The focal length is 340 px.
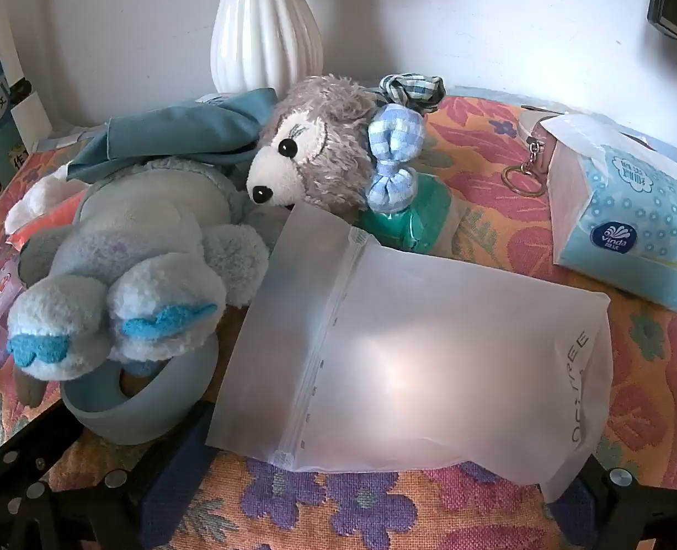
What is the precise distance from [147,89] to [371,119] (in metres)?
0.386

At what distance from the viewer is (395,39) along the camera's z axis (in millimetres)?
291

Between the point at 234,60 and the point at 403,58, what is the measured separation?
191 millimetres

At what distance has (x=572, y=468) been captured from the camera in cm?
6.1

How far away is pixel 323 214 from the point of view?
0.112 metres

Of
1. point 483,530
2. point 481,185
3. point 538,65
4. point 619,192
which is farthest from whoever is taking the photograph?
point 538,65

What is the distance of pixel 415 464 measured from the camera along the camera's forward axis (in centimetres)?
8.6

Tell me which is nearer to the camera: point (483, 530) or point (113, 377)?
point (483, 530)

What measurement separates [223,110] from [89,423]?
123 millimetres

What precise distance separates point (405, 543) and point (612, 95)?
486 millimetres

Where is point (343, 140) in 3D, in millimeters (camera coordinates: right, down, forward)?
(1, -42, 100)

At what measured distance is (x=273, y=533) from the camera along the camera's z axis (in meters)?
0.080

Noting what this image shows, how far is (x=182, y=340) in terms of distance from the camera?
0.064 meters

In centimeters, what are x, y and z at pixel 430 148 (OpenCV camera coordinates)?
(6.0, -8.6, 21.1)

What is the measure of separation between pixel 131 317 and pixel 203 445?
0.056 metres

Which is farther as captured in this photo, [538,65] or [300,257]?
[538,65]

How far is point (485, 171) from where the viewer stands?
0.190 meters

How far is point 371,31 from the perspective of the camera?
0.941ft

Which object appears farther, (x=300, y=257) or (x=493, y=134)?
(x=493, y=134)

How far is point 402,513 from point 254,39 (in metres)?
0.274

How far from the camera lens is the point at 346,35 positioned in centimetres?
29.2

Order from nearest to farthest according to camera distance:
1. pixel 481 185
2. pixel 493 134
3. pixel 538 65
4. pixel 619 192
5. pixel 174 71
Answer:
pixel 619 192
pixel 481 185
pixel 493 134
pixel 538 65
pixel 174 71

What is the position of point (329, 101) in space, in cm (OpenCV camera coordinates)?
(-0.4, -5.6, 9.9)
